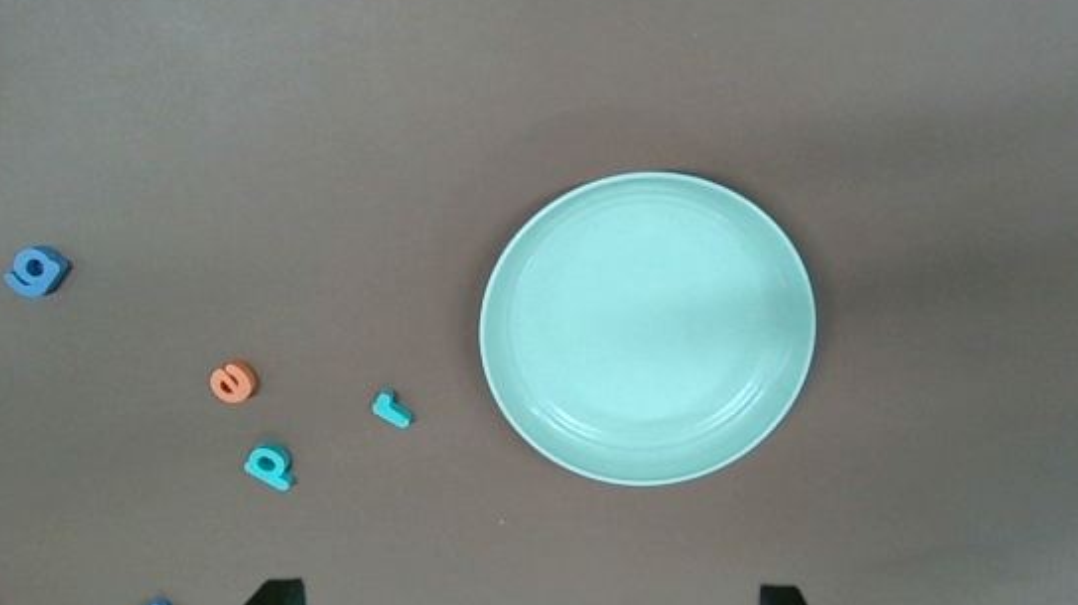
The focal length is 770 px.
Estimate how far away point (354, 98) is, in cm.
43.2
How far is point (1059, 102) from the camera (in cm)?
43.4
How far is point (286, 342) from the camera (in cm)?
48.3
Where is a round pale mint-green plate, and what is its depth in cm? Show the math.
Position in the image: (650, 310)
Edge pixels: (481, 329), (812, 329)
Size in the image = 812 - 481 = 331 px
True size ≈ 19.7 cm
Depth = focal length × true size / size in the image = 770 × 19.7 / 331 = 45.8 cm
